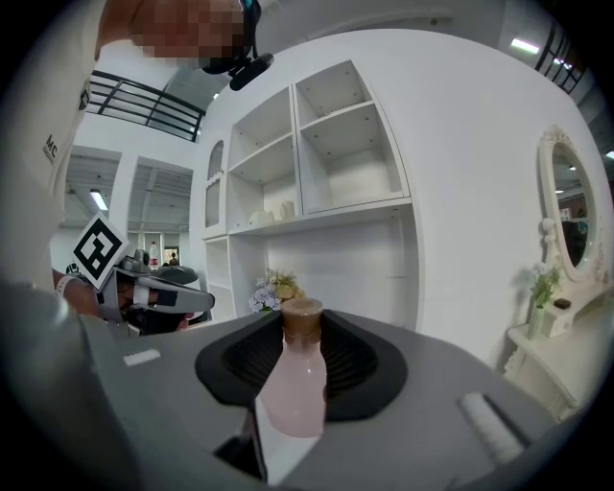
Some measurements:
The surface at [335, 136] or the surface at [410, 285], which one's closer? The surface at [410, 285]
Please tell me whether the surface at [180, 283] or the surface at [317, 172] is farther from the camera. The surface at [180, 283]
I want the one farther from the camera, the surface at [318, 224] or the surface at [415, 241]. The surface at [318, 224]
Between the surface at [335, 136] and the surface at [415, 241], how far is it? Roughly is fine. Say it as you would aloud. Four hundred fifty-three millimetres
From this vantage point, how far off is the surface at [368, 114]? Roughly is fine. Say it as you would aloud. Three hundred fifty-two millimetres
